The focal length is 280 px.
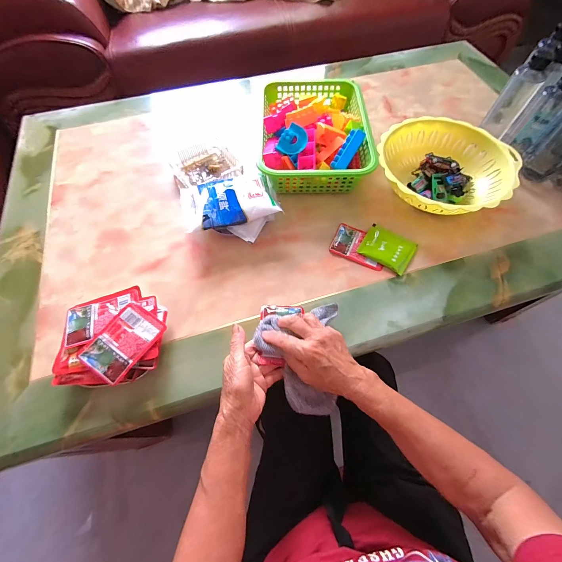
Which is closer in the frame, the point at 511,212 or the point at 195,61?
the point at 511,212

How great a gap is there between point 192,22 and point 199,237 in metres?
1.095

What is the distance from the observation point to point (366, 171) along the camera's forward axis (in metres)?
0.512

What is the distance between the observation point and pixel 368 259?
0.503m

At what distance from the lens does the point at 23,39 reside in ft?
3.131

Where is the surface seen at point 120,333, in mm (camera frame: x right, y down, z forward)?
(-225, 73, 398)

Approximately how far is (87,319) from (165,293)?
0.113 meters

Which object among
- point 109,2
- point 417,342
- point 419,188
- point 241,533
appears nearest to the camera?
point 241,533

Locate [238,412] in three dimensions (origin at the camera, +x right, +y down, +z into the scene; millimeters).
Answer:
(-50, 154, 333)

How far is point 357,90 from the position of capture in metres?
0.604

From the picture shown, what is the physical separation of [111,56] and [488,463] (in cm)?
147.6

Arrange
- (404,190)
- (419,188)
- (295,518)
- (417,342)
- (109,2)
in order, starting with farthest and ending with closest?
(109,2) → (417,342) → (419,188) → (404,190) → (295,518)

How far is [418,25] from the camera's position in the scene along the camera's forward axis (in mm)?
1167

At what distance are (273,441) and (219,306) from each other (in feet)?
0.791

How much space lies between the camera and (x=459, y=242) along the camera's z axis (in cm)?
52.3

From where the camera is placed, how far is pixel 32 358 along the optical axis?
17.01 inches

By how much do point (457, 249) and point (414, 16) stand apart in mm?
1222

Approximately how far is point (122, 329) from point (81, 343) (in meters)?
0.056

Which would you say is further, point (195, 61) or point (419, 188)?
point (195, 61)

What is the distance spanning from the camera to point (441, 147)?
0.608m

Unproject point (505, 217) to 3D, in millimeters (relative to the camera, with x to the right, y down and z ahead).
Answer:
(436, -123, 551)

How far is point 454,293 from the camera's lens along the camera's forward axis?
47.4 centimetres

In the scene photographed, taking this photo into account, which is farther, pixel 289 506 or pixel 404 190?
pixel 404 190
